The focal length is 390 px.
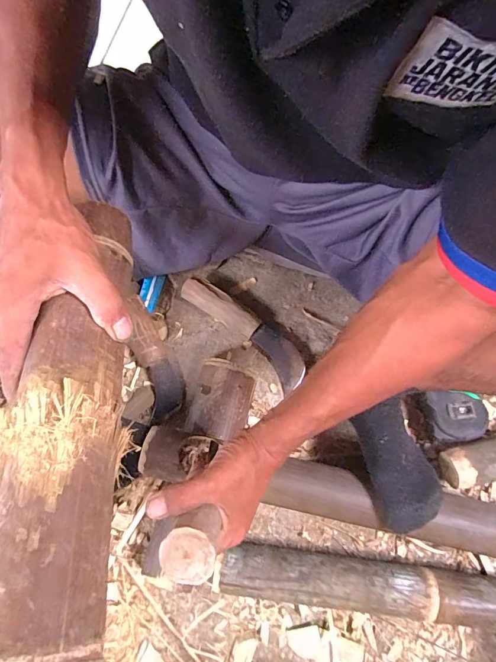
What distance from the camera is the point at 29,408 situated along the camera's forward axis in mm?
238

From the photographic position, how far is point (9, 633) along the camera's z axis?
6.96 inches

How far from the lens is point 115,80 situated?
39.6 cm

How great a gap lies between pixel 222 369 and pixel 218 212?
20.9 centimetres

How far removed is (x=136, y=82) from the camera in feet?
1.308

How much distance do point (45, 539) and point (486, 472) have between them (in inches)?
20.00

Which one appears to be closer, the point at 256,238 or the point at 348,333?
the point at 348,333

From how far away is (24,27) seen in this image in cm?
28.9

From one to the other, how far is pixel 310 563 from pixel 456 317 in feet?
1.139

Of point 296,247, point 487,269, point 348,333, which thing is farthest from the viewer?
point 296,247

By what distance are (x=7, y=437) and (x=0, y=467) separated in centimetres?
1.7

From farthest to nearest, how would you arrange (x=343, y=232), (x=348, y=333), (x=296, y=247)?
(x=296, y=247) → (x=343, y=232) → (x=348, y=333)

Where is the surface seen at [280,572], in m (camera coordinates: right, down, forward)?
(0.038, 0.282, 0.457)

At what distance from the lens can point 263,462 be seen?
1.165 ft

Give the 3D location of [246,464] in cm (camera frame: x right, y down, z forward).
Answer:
(-0.1, 11.8, 34.7)

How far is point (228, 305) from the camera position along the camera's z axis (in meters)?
0.582

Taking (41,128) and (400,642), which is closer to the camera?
(41,128)

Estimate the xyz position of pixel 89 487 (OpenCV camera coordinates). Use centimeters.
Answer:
(-9.2, 9.1, 22.7)

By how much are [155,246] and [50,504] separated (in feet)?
1.190

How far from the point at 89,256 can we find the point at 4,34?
0.601 ft

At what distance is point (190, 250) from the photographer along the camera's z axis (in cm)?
52.2

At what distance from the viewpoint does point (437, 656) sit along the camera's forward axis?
47.4 cm

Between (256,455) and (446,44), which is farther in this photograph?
(256,455)
